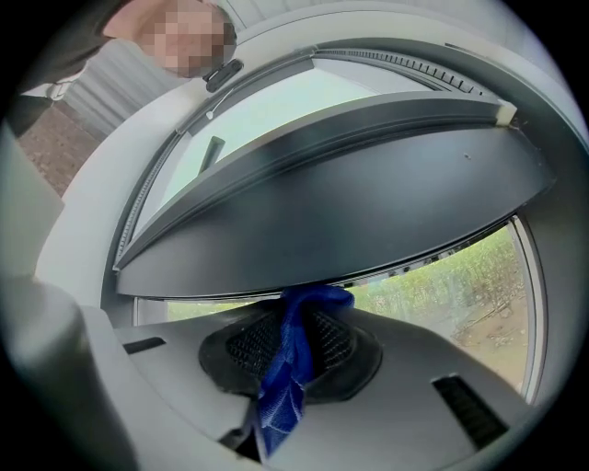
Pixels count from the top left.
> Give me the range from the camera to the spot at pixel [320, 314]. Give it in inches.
3.2 inches
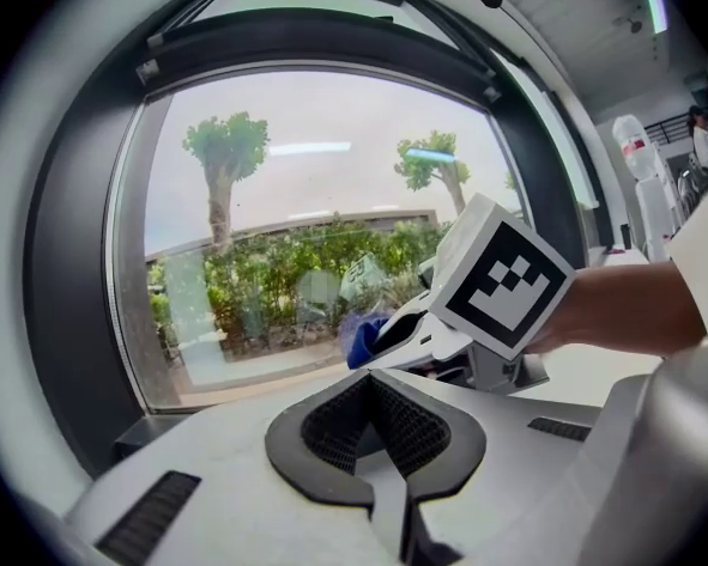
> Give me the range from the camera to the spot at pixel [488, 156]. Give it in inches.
14.2 inches
